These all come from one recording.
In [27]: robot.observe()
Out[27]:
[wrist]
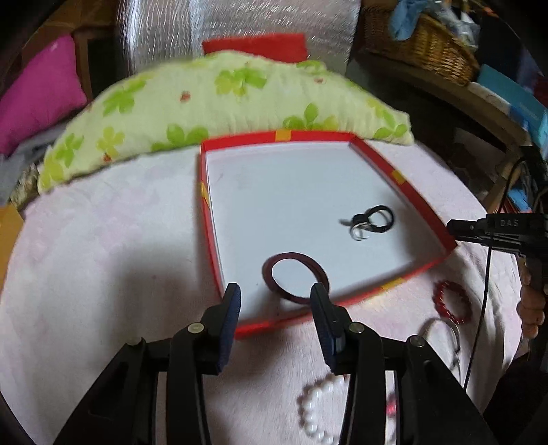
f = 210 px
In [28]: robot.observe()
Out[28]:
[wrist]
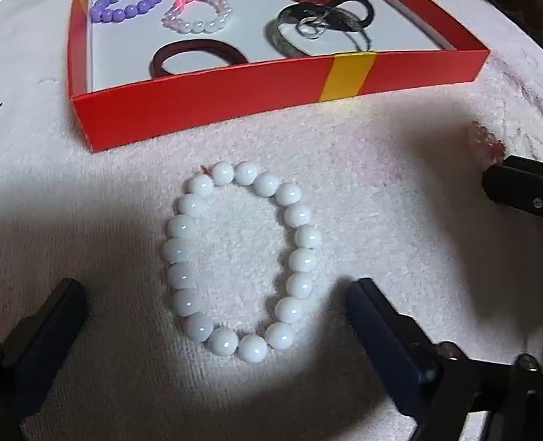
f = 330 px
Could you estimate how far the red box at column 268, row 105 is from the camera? 147 mm
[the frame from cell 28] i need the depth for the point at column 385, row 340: 86 mm
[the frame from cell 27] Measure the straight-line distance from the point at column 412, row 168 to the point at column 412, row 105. 755 mm
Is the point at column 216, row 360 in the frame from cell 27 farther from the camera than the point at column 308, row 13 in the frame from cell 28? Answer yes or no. no
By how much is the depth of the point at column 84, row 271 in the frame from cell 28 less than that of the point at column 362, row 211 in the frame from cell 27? 127 mm
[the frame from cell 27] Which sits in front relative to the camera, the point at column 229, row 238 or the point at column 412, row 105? the point at column 229, row 238
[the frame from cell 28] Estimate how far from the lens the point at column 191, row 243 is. 117 mm
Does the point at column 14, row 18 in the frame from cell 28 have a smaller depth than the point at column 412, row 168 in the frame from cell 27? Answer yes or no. yes
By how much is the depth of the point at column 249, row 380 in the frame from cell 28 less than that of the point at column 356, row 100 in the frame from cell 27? 247 mm
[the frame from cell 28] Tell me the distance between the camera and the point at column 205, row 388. 95 mm
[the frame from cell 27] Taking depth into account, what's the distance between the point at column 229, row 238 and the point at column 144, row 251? 89 mm
